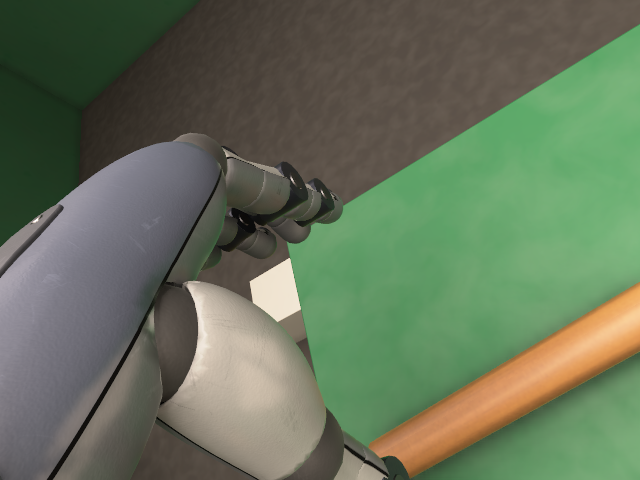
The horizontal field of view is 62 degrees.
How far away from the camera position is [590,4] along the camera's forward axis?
1.193m

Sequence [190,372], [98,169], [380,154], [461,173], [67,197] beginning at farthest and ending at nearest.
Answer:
[98,169]
[380,154]
[461,173]
[67,197]
[190,372]

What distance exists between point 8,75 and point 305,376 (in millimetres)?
2750

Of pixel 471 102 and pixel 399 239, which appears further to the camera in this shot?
pixel 471 102

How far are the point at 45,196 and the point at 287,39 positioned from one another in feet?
3.953

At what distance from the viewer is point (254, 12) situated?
6.614 feet

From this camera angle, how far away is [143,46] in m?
2.435

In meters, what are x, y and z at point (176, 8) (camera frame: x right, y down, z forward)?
(-0.623, -1.005, 2.319)

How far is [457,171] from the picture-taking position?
37.3 cm

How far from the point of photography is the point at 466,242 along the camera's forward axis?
0.350 meters

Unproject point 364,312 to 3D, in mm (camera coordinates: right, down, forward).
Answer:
(31, 51, 378)

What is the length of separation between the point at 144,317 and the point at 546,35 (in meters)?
1.358

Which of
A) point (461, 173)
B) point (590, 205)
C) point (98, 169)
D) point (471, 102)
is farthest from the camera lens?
point (98, 169)

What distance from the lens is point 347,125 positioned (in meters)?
1.515

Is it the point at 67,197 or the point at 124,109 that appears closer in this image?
the point at 67,197

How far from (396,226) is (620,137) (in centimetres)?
15.0

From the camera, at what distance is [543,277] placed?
313 millimetres

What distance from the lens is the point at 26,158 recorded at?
222.6cm

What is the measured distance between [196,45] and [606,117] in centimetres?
211.7

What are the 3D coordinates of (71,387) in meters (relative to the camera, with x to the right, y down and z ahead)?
(-0.035, 0.021, 0.075)

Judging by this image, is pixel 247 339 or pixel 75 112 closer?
pixel 247 339

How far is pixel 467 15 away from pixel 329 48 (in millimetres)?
457

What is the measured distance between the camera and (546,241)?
31.9cm
